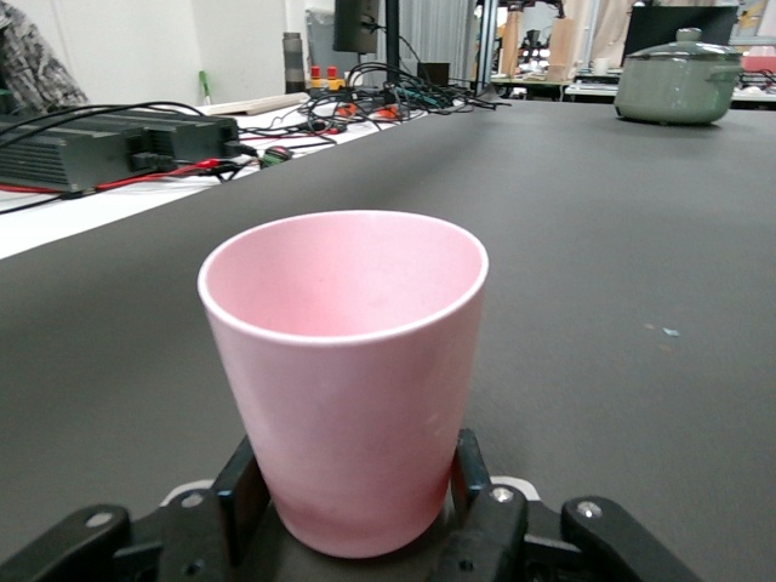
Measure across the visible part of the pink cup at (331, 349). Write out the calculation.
Real size ≈ 9.7 cm
Endpoints: (301, 540), (353, 211)
Size in pixels = √((353 - 301)² + (540 - 211)²) = 333 px
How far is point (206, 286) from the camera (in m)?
0.10
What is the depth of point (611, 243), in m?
0.37
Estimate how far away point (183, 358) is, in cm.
22.4
